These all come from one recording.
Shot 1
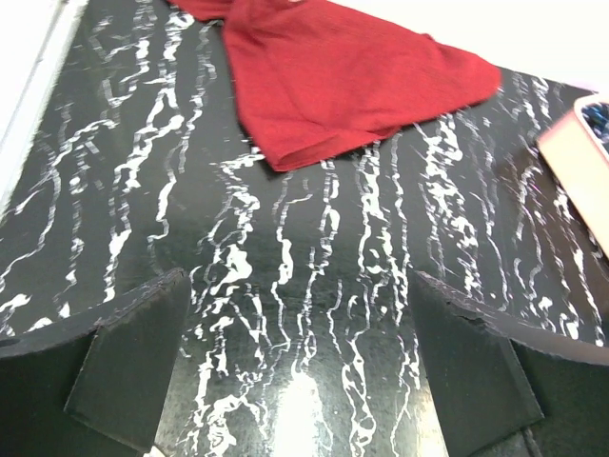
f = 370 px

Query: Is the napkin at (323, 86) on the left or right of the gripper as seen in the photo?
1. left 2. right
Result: 2
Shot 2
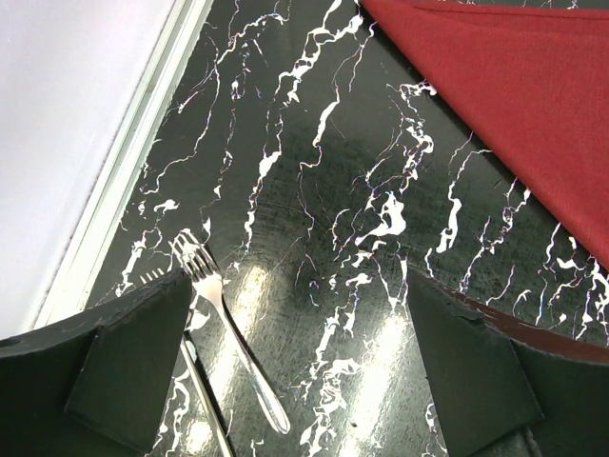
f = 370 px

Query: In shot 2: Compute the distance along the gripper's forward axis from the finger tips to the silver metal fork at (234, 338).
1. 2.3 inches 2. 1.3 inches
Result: 1
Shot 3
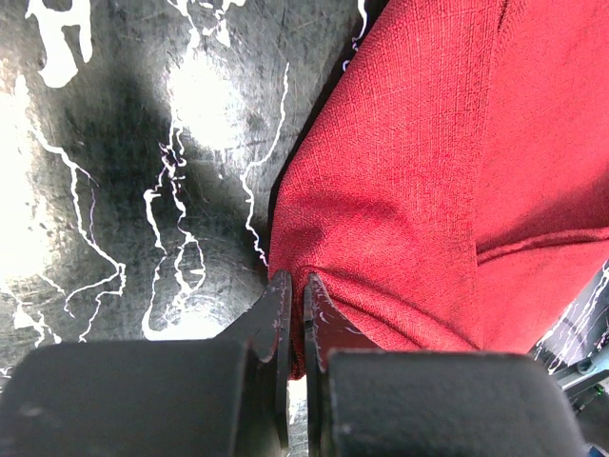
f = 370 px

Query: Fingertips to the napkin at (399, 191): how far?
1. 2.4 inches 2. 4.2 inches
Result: 1
